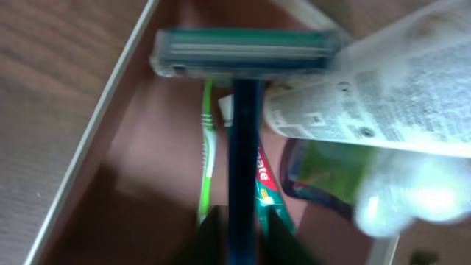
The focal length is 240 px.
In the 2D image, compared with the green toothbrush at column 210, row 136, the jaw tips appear lower.
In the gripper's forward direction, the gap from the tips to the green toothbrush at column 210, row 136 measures 10.7 centimeters.
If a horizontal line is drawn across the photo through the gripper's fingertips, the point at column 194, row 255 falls below it.
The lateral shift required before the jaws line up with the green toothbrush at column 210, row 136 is 2.2 centimeters to the left.
